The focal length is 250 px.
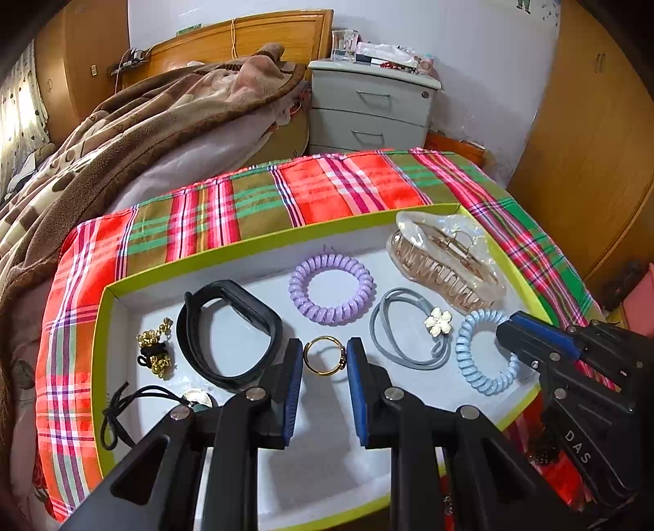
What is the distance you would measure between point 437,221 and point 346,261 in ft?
0.23

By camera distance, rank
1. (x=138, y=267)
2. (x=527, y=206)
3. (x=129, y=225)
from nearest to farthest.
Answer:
1. (x=138, y=267)
2. (x=129, y=225)
3. (x=527, y=206)

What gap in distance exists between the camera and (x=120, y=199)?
0.915 feet

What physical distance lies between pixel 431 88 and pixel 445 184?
0.56 m

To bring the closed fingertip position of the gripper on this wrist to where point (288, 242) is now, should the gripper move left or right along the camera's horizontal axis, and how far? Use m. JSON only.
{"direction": "left", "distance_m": 0.022}

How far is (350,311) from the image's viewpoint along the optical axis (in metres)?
0.15

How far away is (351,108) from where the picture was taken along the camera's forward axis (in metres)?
0.64

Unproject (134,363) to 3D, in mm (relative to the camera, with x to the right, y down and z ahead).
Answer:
(-122, 53, 122)

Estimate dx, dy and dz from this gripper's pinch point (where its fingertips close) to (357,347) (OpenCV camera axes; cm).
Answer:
(1.5, -0.5, -2.2)

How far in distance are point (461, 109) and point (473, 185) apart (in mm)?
907

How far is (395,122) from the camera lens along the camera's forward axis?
0.65 m

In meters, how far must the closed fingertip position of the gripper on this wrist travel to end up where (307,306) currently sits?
0.03

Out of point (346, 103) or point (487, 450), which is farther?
point (346, 103)

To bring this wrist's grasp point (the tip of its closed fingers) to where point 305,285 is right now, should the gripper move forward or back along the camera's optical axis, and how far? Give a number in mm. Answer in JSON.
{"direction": "forward", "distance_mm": 32}

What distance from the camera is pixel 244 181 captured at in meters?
0.23

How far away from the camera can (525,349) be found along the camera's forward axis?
10.6 centimetres

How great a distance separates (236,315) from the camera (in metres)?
0.15

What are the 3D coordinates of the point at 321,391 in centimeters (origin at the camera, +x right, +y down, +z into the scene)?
(-0.1, 5.9, 12.4)

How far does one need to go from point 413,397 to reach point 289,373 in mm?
46

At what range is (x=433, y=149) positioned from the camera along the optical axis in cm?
85.4

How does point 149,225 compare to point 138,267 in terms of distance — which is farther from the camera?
point 149,225

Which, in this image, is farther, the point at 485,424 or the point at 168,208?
the point at 168,208

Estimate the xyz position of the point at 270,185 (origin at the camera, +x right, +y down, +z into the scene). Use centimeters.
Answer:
(-5.1, -9.2, 22.7)

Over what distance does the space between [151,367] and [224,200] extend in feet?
0.52

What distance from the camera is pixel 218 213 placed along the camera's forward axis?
0.20 m

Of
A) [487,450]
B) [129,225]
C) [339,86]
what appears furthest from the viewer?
[339,86]

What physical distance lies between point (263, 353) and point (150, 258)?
0.427 feet
